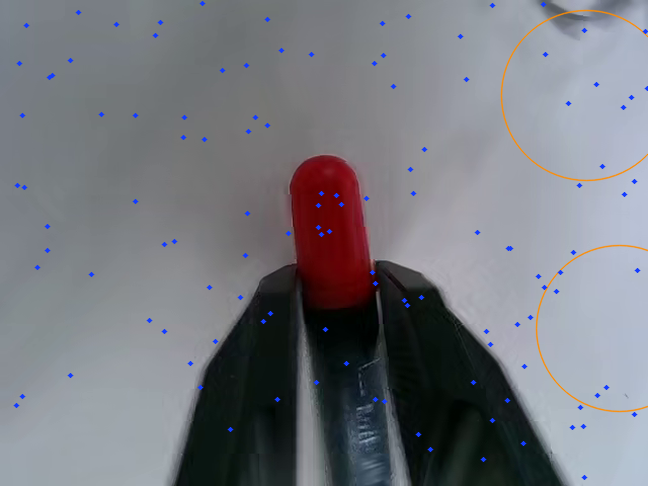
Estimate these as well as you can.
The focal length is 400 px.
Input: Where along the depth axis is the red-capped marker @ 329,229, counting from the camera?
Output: About 8.7 cm.
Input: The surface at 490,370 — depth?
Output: About 6.4 cm.
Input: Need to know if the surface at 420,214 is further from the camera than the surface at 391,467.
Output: Yes.
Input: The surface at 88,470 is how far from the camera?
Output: About 9.1 cm.
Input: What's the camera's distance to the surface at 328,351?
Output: About 9.0 cm.
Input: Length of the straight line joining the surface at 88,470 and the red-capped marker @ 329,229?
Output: About 7.8 cm.
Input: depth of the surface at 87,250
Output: About 9.7 cm.
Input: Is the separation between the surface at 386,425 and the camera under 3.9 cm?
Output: No.
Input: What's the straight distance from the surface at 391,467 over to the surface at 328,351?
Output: About 3.4 cm.
